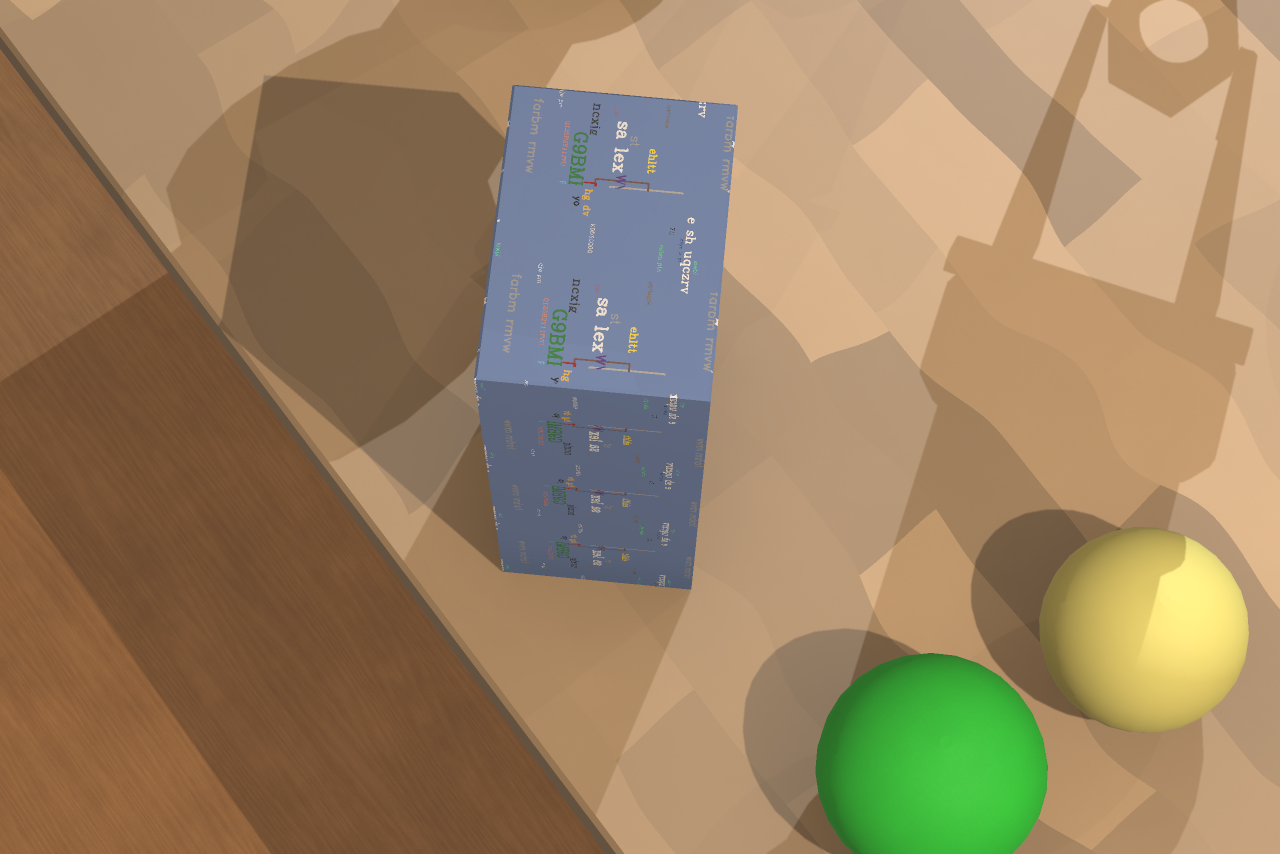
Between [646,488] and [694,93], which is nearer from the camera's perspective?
[646,488]

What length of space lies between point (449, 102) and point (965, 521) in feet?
0.803

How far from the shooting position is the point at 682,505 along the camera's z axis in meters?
0.722

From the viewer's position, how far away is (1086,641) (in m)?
0.742

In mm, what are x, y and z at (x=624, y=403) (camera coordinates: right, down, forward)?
(-4, -6, 647)

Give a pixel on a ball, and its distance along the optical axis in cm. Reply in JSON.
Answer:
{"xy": [1144, 630], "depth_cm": 73.4}

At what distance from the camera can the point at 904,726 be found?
71.6cm

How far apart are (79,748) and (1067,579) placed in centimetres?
82.2

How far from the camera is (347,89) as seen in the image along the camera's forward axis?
0.872 meters

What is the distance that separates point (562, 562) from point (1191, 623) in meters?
0.206

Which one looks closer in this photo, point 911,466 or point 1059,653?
point 1059,653

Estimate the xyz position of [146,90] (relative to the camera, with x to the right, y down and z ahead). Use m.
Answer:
(-0.182, -0.124, 0.871)

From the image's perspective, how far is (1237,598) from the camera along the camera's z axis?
750 millimetres

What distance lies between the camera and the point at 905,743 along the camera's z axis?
71.4cm

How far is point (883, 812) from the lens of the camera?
0.716 m

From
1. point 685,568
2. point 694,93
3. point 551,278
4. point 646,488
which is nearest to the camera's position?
point 551,278

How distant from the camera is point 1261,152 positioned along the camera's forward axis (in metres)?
0.866

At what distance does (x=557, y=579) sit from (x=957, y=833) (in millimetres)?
170
